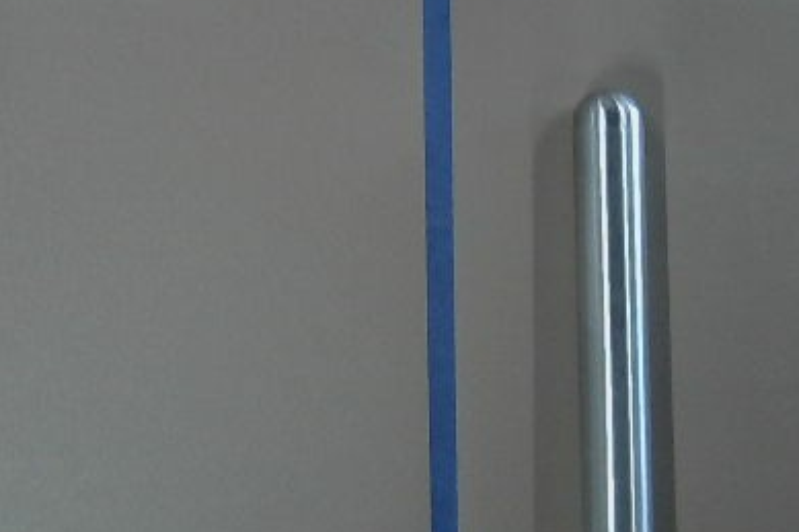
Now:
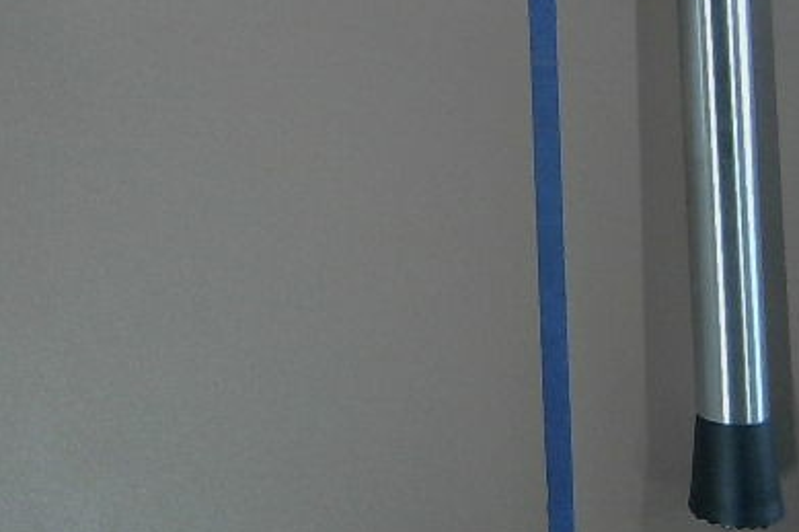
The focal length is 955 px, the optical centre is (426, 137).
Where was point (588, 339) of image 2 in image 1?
[478, 501]
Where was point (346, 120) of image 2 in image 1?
[234, 279]
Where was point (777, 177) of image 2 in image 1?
[667, 340]
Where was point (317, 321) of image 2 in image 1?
[200, 486]
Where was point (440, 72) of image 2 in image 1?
[333, 232]
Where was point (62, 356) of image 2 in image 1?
out of view
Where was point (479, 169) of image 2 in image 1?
[372, 330]
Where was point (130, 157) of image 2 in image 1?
out of view
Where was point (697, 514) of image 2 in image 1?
out of view
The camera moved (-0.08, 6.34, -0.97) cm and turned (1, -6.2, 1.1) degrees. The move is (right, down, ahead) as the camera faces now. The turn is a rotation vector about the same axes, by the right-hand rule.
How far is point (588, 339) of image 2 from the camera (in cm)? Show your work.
Same point in image 1: (478, 501)
Lens distortion: small
Corrected for the turn = (478, 501) rotated by (-1, 6.2, -1.1) degrees = (591, 523)
Parallax in y = 523 - 339 = 184 px
Pixels from centre = 523 - 137 = 386 px
Depth = (focal length * move down - pixels from centre * move ahead) / parallax = (955 * 6.34 - 386 * (-0.97)) / 184 = (6054.7 - (-374.42)) / 184 = 6429.12 / 184 = 34.9 cm
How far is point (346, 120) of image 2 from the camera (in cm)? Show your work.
Same point in image 1: (234, 279)
Lens distortion: small
Corrected for the turn = (234, 279) rotated by (-1, 6.2, -1.1) degrees = (342, 296)
Parallax in y = 296 - 120 = 176 px
Pixels from centre = 296 - 137 = 159 px
Depth = (focal length * move down - pixels from centre * move ahead) / parallax = (955 * 6.34 - 159 * (-0.97)) / 176 = (6054.7 - (-154.23)) / 176 = 6208.93 / 176 = 35.3 cm
